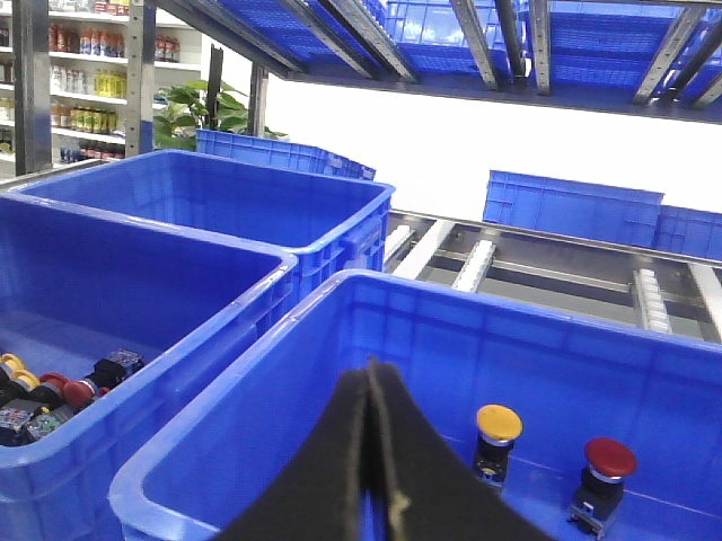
The yellow button at pixel (499, 424) and the spot at pixel (656, 94): which is further from the camera? Answer in a sentence.

Looking at the yellow button at pixel (499, 424) and the spot at pixel (656, 94), the one further back is the spot at pixel (656, 94).

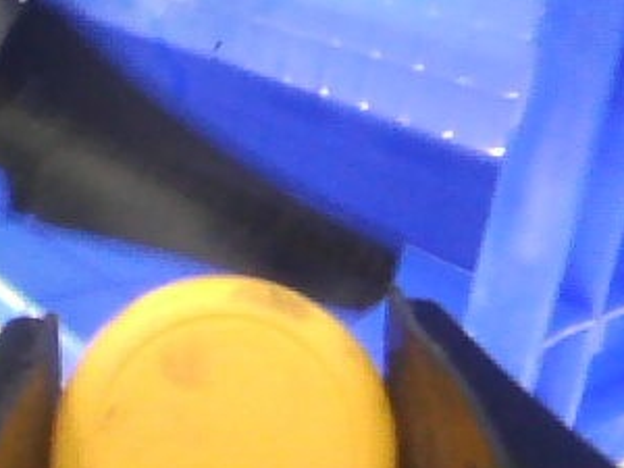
The yellow button at pixel (225, 446) and the spot at pixel (167, 71): which is further from the camera? Answer in a sentence.

Looking at the yellow button at pixel (225, 446) and the spot at pixel (167, 71), the one further back is the spot at pixel (167, 71).

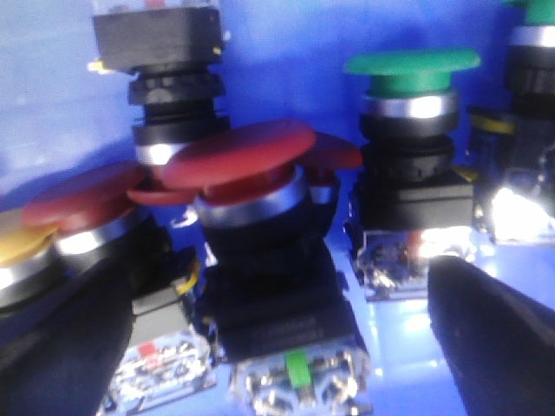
The dark red button at pixel (238, 156) and the spot at pixel (205, 342): which is further from the camera? Answer in a sentence.

Looking at the dark red button at pixel (238, 156) and the spot at pixel (205, 342), the one further back is the spot at pixel (205, 342).

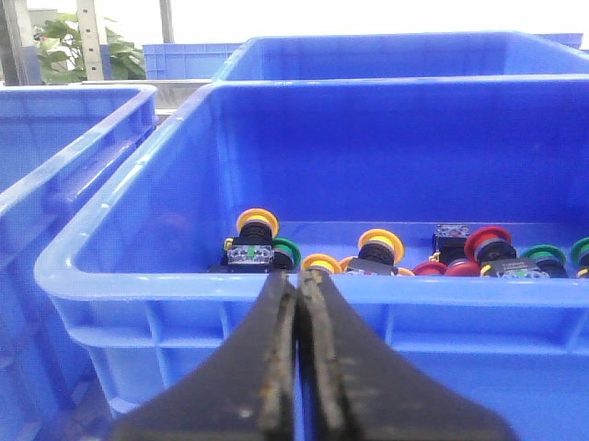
The spot at pixel (124, 209) and the blue crate at pixel (166, 284): which is further from the camera? Answer in a sentence.

Looking at the spot at pixel (124, 209) and the blue crate at pixel (166, 284), the one further back is the spot at pixel (124, 209).

